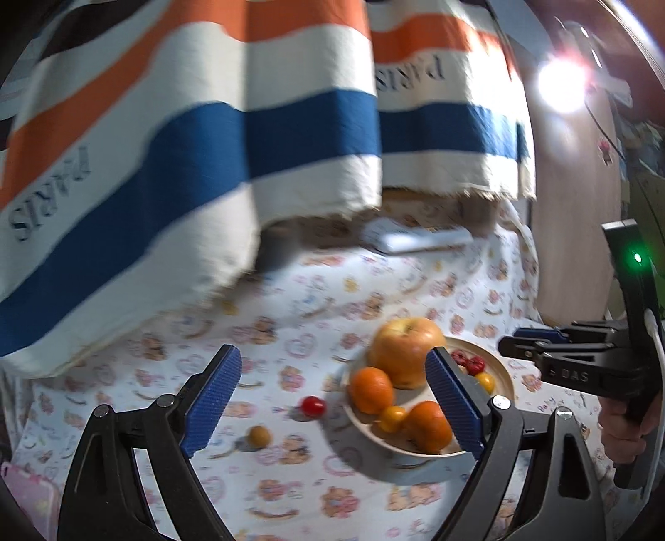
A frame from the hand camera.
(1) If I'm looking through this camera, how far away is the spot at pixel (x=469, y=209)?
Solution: ~37.3 cm
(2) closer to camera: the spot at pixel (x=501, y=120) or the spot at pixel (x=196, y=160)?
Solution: The spot at pixel (x=196, y=160)
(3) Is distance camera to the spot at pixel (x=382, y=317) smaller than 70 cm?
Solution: Yes
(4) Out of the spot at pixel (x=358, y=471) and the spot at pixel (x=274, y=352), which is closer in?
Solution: The spot at pixel (x=358, y=471)
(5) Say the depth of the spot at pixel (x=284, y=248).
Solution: ~26.7 cm
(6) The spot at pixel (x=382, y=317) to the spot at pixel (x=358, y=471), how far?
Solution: ~18.8 cm
